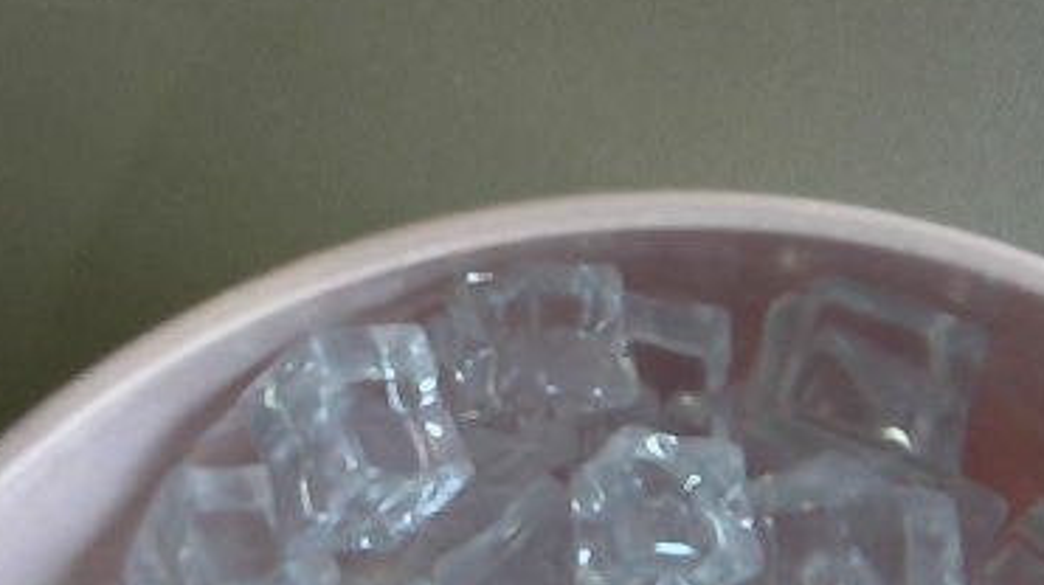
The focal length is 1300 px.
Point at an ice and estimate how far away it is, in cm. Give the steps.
Position in the image: (367, 457)
Opposite edges: (322, 333), (391, 547)
Size in the image = sqrt((391 - 322)^2 + (547 - 333)^2) = 225 px
Actual size ≈ 3.1 cm
Distance = focal length * actual size / size in the image = 1300 * 3.1 / 225 = 17.9 cm
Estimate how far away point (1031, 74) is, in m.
0.224
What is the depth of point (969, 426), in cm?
17.4
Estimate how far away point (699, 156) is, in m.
0.225
